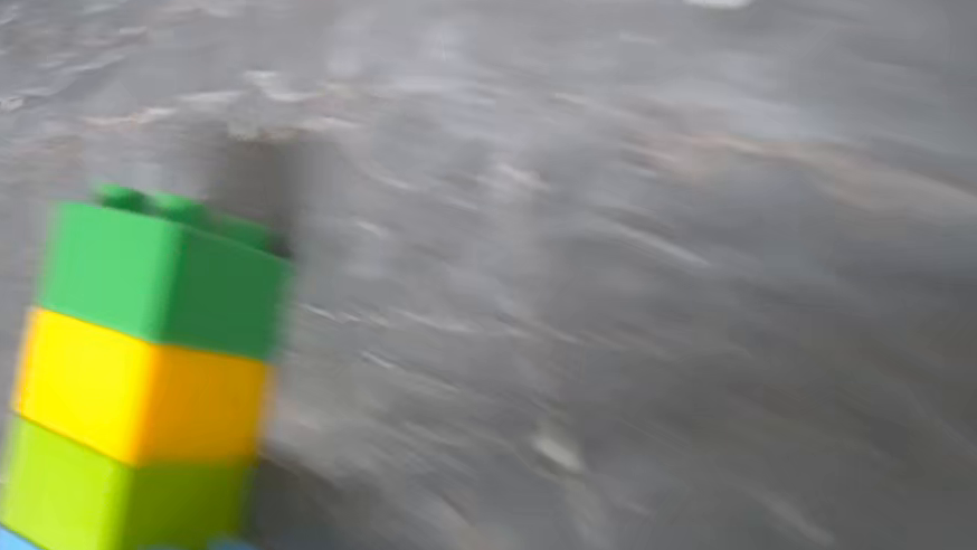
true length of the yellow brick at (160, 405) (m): 0.044
